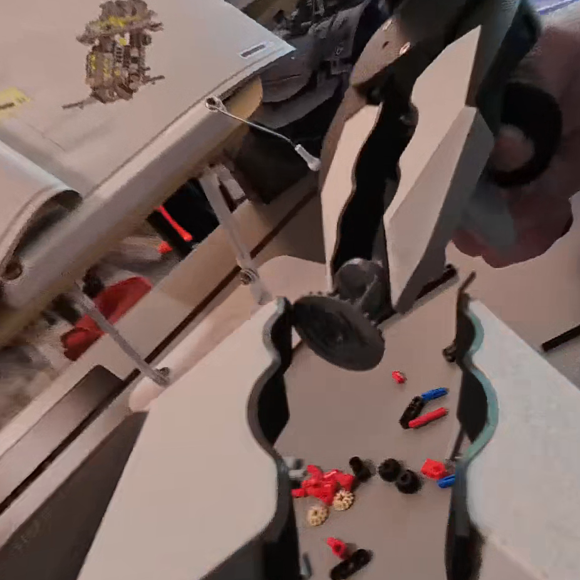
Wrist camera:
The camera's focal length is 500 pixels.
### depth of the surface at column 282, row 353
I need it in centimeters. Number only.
12.1

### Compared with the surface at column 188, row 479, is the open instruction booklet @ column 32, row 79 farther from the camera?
yes

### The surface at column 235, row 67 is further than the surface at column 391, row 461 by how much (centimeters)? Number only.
18.3

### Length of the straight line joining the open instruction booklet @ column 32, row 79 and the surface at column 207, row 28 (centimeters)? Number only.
14.6

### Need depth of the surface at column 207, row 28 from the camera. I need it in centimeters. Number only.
48.5

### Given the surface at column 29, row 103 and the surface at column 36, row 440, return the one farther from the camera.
surface at column 36, row 440

